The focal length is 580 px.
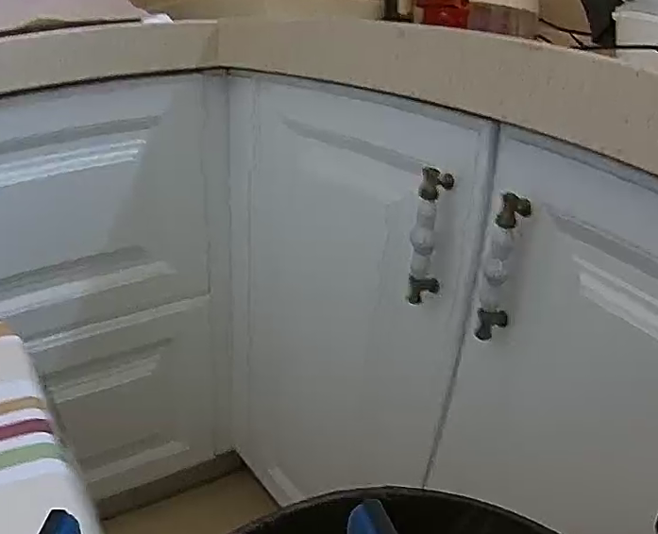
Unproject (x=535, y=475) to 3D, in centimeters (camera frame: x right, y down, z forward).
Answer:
(18.1, 16.5, 44.5)

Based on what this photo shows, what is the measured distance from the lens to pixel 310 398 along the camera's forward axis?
715mm

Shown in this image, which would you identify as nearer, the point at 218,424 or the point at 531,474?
the point at 531,474

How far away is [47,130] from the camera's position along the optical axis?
582 mm

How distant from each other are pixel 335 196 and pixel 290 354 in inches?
9.27

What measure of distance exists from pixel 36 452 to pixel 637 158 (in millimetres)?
361

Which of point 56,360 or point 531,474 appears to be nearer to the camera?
point 531,474

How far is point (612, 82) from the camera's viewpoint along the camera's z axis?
309mm

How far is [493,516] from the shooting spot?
0.30 metres

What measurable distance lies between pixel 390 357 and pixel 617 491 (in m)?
0.27

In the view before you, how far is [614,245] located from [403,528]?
23.2cm

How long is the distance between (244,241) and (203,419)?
321mm

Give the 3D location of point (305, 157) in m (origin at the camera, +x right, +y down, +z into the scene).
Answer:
(-0.023, -0.119, 0.620)

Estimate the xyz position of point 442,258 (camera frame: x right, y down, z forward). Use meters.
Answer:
(0.097, -0.009, 0.491)

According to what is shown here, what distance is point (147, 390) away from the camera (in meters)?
0.80

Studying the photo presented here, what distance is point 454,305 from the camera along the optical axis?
49.1 centimetres

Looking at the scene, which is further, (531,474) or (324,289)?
(324,289)

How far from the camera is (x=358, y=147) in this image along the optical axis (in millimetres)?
551

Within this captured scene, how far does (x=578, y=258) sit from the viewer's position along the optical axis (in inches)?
15.32

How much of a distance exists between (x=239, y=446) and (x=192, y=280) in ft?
1.07

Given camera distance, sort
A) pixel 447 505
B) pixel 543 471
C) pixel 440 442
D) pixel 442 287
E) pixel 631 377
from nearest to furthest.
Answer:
pixel 447 505 < pixel 631 377 < pixel 543 471 < pixel 442 287 < pixel 440 442

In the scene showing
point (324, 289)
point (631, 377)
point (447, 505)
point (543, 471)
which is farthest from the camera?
point (324, 289)

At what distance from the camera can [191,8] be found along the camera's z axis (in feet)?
3.08
